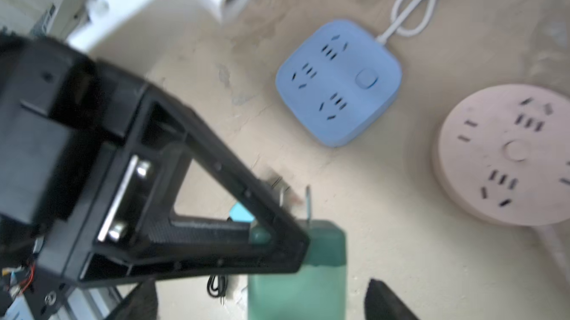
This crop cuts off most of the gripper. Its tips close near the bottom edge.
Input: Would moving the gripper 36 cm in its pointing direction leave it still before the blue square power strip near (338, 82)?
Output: no
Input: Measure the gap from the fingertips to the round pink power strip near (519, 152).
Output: 22.8 cm from the fingertips.
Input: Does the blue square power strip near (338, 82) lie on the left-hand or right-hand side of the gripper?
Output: Right, that's it.
